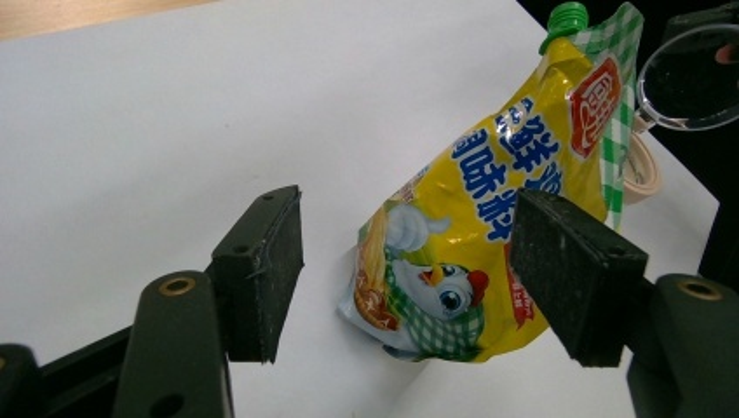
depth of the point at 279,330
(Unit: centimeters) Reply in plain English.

Measured from the camera, the point at 279,330 is 9 cm away.

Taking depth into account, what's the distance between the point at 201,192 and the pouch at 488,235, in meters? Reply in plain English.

The distance of the point at 201,192 from the pouch at 488,235 is about 0.18 m.

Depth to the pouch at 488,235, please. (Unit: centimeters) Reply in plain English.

The camera sees the pouch at 488,235 at a depth of 18 cm.

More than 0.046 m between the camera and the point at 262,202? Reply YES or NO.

YES

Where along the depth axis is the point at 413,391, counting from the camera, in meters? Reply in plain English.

Seen from the camera, the point at 413,391 lies at a depth of 0.24 m.

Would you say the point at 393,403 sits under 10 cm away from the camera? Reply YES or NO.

NO

